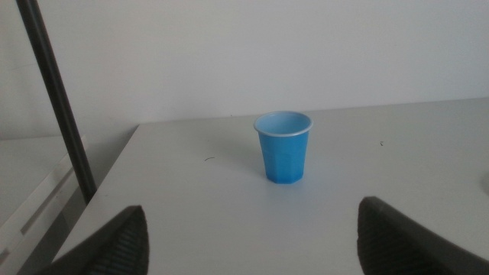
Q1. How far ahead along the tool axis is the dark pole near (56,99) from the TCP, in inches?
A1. 11.3 in

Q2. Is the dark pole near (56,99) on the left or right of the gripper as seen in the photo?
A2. left

